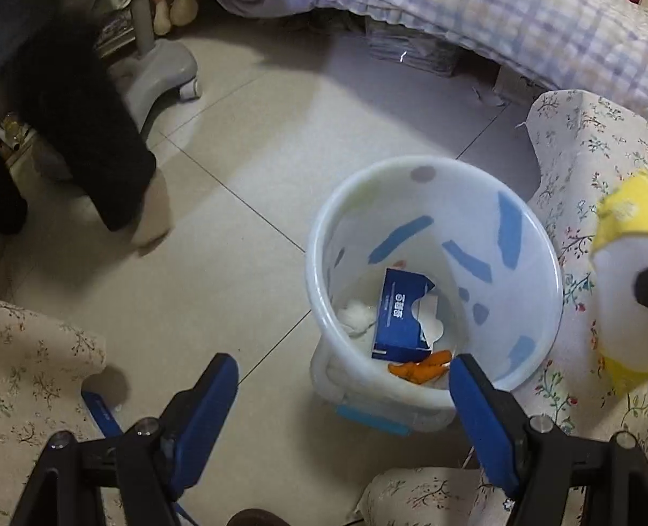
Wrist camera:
shallower of the spot at 88,418 and the spot at 307,218: The spot at 88,418
camera-to-spot at 257,5 distance: 77.4 cm
measured depth of the spot at 164,40: 79.8 cm
